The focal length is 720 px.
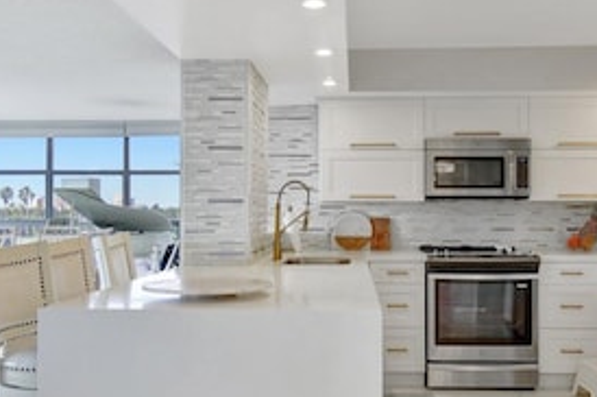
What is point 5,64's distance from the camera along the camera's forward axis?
5610 millimetres

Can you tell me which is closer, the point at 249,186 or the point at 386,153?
the point at 249,186

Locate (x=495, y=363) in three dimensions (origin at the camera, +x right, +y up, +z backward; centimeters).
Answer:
(136, -114, -483)

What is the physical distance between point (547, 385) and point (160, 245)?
4728 mm

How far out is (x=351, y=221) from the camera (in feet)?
15.2

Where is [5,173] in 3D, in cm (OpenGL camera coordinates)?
(-357, 29, -893)

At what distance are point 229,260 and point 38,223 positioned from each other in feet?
18.6

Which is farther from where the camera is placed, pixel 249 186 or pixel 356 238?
pixel 356 238

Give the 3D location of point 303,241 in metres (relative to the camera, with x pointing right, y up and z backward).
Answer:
(0.05, -0.34, -5.61)

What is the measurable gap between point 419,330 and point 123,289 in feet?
9.05

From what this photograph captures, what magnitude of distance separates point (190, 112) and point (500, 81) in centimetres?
230

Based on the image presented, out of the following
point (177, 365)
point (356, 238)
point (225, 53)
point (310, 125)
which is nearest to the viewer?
point (177, 365)

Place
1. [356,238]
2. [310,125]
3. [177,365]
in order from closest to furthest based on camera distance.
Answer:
[177,365]
[356,238]
[310,125]

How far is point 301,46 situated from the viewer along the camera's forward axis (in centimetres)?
365

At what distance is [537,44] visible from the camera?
4.97 m

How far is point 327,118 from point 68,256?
274cm

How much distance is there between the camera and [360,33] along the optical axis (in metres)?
4.69

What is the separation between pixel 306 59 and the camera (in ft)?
13.1

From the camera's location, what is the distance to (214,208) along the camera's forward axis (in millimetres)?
3923

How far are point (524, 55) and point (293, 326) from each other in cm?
363

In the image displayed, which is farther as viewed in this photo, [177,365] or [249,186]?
[249,186]

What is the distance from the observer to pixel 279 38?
11.4ft

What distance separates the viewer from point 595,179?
5074mm
